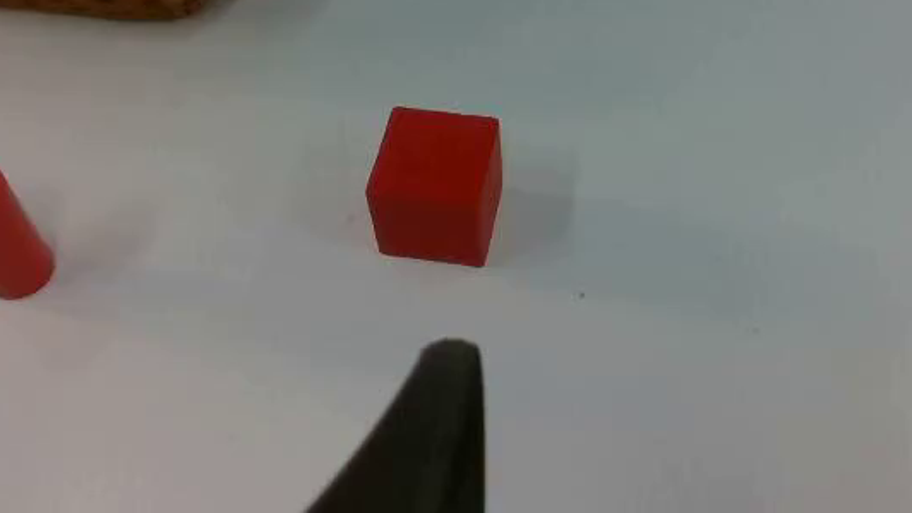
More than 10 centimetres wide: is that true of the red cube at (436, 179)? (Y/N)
N
